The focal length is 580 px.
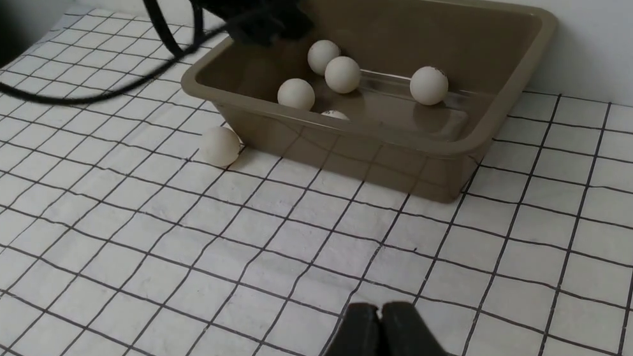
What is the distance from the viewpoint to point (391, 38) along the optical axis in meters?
0.652

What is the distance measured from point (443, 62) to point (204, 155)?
0.901ft

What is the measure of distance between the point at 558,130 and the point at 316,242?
26.5cm

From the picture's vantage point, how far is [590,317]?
1.322 feet

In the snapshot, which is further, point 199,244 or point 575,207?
point 199,244

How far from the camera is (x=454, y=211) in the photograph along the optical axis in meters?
0.508

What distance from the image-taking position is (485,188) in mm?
522

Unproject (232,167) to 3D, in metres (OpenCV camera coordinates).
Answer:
(-0.087, -0.010, 0.612)

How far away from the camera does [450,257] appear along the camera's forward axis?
46.9 cm

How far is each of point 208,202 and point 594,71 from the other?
15.92 inches

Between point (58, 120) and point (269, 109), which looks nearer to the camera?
point (269, 109)

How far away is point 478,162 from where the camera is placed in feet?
1.753

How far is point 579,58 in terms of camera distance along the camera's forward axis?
564 millimetres

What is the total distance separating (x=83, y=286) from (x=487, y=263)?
1.153 feet

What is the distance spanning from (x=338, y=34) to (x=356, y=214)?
26.1cm

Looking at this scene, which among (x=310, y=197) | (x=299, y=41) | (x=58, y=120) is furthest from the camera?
(x=58, y=120)

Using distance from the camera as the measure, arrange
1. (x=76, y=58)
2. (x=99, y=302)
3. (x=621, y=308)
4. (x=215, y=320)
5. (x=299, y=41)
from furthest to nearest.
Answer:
(x=76, y=58) > (x=299, y=41) > (x=99, y=302) > (x=215, y=320) > (x=621, y=308)

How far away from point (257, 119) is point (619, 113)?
357mm

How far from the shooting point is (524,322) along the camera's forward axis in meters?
0.411

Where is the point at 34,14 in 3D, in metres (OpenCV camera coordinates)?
(-0.498, -0.290, 1.080)

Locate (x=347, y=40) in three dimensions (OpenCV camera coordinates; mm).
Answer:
(36, -163, 688)

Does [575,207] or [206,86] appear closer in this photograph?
[575,207]

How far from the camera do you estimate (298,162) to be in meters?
0.594
